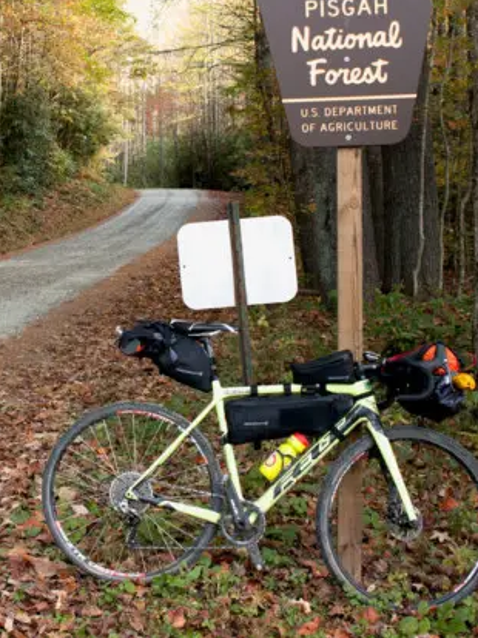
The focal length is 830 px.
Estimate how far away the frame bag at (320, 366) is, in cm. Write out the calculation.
Edges: (291, 374), (357, 365)
Physical span: about 33.3 cm
Apparent span = sqrt((357 - 291)^2 + (374 - 365)^2) = 67 px
Distance from the camera = focal length * physical span / apparent span = 830 * 33.3 / 67 = 412.5 cm
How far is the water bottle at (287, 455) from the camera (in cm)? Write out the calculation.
Edges: (262, 476), (305, 435)
Physical span: about 30.4 cm
Apparent span = sqrt((305 - 262)^2 + (476 - 435)^2) = 59 px
Distance from the camera = focal length * physical span / apparent span = 830 * 30.4 / 59 = 427.7 cm
